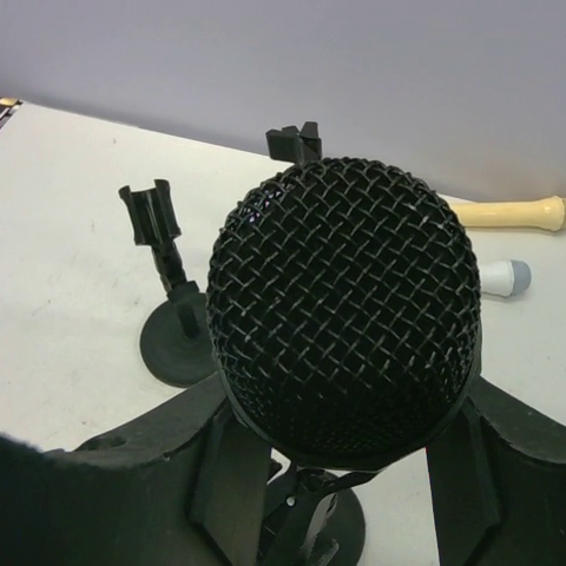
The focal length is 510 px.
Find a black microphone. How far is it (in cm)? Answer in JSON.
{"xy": [342, 311], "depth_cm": 8.5}
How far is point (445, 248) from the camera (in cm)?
8.9
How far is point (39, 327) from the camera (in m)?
0.569
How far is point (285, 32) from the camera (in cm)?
61.5
